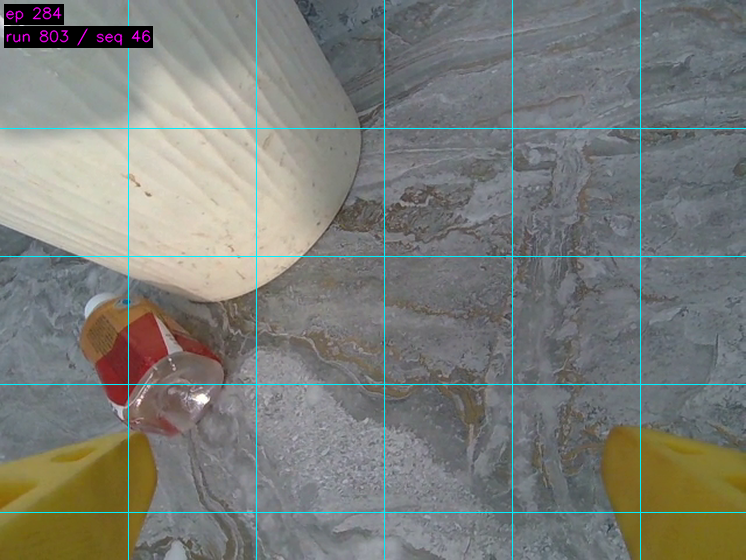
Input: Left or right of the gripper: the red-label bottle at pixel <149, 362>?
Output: My answer: left.
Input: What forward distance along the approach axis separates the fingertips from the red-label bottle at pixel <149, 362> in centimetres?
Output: I'd say 14.9cm.
